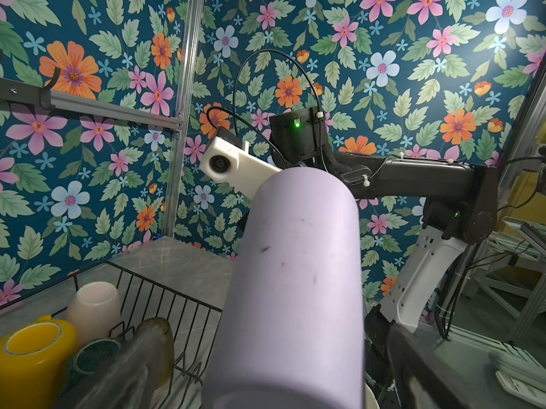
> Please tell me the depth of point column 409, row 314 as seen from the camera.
405 millimeters
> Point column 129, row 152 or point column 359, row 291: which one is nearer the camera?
Point column 359, row 291
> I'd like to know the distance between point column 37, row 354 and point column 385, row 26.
946 millimeters
